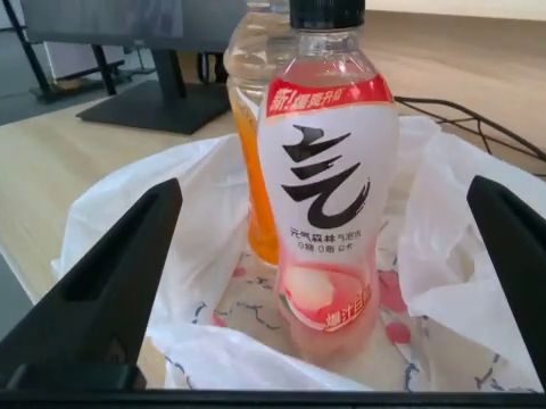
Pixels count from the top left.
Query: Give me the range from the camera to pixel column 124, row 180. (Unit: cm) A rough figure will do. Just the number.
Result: 28
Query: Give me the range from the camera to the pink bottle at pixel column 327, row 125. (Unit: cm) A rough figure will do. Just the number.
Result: 13
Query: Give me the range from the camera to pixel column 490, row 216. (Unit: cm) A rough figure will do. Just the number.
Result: 11
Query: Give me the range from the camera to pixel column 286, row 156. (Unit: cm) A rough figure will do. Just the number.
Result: 14
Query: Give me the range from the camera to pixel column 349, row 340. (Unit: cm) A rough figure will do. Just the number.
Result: 21
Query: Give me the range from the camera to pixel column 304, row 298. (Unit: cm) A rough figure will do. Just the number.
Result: 20
